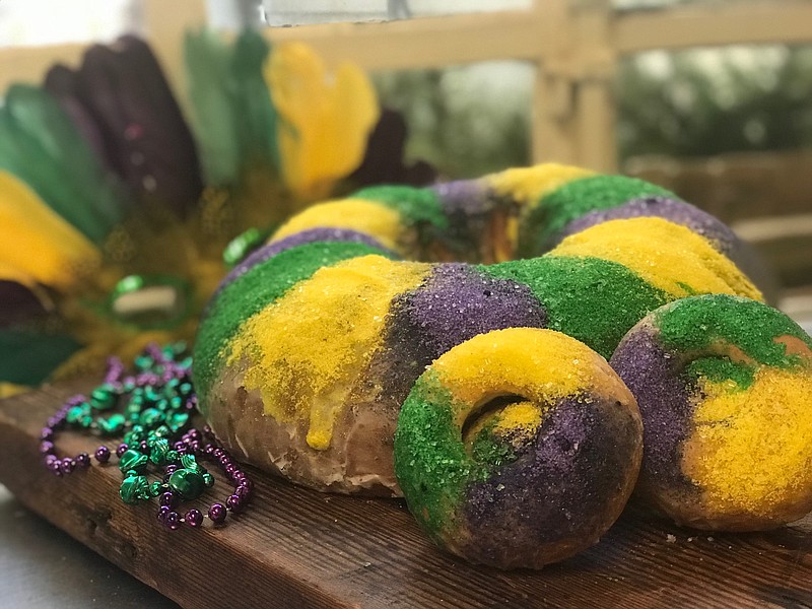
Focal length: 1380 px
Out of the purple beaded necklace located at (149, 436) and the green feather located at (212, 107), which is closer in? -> purple beaded necklace
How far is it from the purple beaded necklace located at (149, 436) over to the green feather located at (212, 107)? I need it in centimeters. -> 36.3
